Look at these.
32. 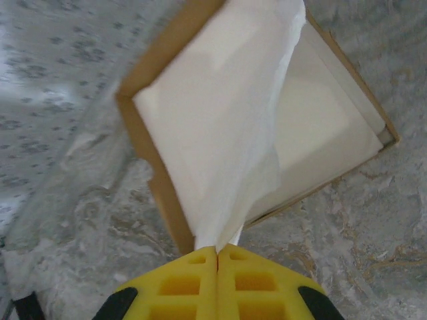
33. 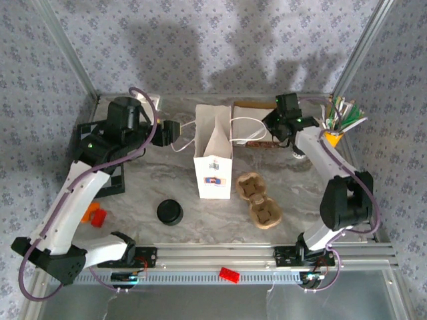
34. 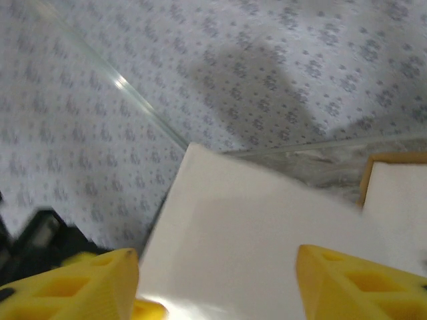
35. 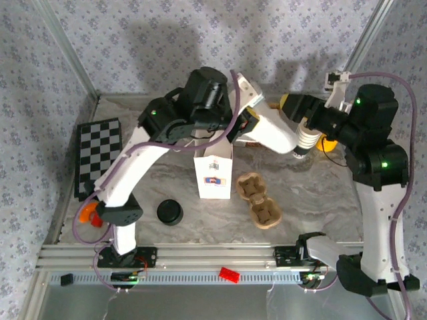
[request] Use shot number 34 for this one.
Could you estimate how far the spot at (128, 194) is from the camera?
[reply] 0.912 m
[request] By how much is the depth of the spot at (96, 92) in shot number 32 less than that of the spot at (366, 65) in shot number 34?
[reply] 0.085 m
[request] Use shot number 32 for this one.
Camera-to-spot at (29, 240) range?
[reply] 0.586 m
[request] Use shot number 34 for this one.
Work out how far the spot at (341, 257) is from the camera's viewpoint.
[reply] 0.079 m
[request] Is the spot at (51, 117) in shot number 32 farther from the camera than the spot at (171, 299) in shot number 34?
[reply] yes
